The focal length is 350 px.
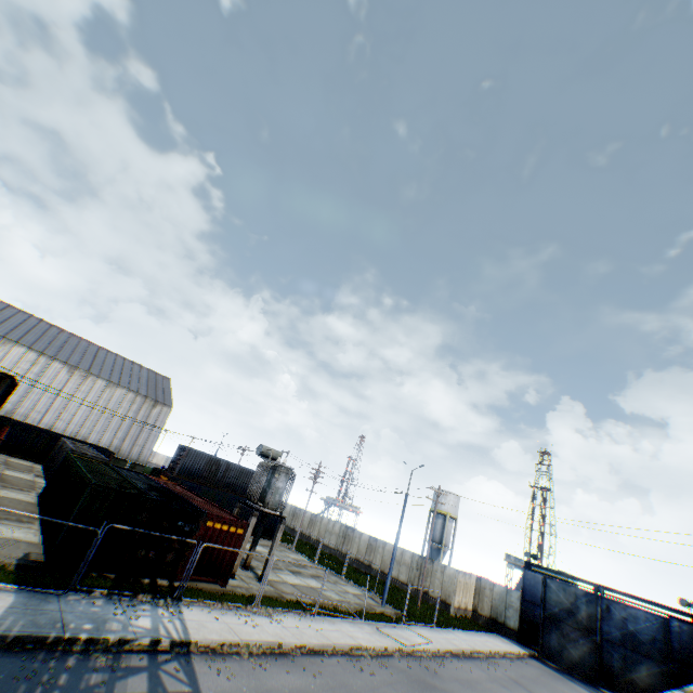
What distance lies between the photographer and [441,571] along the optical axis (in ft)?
106

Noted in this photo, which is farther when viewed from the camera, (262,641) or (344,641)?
(344,641)

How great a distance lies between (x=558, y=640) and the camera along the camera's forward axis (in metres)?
27.1

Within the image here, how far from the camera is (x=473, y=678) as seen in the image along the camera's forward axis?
17344 millimetres

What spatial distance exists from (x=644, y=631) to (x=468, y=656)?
563 inches

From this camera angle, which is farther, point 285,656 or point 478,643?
point 478,643

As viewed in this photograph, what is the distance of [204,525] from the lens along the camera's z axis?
17031mm

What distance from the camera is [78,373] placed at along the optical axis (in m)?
49.7

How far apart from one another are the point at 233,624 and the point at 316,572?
1734cm

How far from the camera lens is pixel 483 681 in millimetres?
17359

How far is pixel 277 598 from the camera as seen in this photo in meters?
18.8

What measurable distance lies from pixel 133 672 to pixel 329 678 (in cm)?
680

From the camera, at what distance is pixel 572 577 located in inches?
1128

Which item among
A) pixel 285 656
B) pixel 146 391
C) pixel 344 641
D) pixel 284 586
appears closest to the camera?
pixel 285 656

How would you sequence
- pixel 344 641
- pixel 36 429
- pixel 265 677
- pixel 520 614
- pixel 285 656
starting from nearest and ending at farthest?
pixel 265 677
pixel 285 656
pixel 344 641
pixel 520 614
pixel 36 429

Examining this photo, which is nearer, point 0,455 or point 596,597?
point 596,597

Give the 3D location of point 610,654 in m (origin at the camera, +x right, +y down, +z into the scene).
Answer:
(19.00, 22.20, 24.97)

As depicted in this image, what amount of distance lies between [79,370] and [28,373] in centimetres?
543

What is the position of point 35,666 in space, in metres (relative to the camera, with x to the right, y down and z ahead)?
(-7.29, 7.49, 8.11)

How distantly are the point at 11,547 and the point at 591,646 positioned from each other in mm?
36634

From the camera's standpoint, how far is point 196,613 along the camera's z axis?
43.7 ft

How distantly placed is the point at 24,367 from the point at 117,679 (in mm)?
52340

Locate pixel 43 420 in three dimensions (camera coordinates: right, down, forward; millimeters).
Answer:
(-39605, 9706, 45344)
